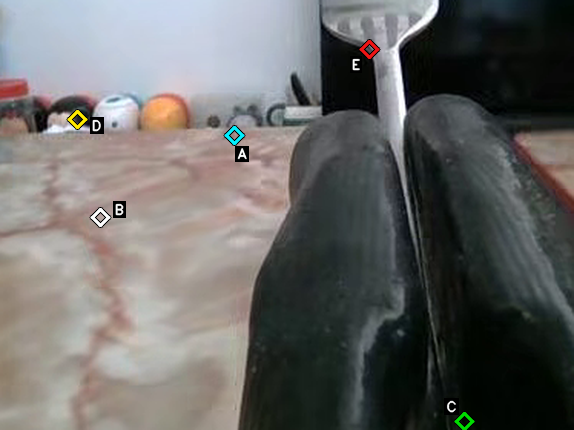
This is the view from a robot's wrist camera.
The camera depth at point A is 802 millimeters.
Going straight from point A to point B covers 277 millimeters.
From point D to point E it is 1341 millimeters.
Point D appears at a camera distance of 1350 millimeters.
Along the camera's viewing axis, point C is 71 millimeters out.
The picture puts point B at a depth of 565 millimeters.
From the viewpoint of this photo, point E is 107 millimeters away.
